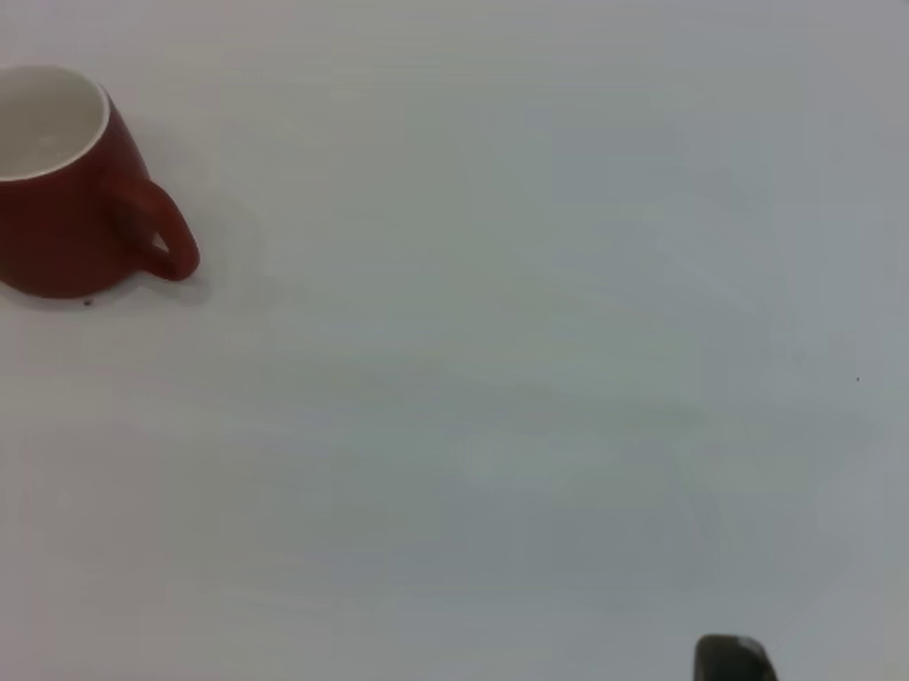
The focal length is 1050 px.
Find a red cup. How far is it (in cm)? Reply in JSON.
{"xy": [62, 181], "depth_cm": 47.8}
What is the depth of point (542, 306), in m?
0.57
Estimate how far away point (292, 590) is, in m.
0.48
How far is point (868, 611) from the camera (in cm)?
49.5
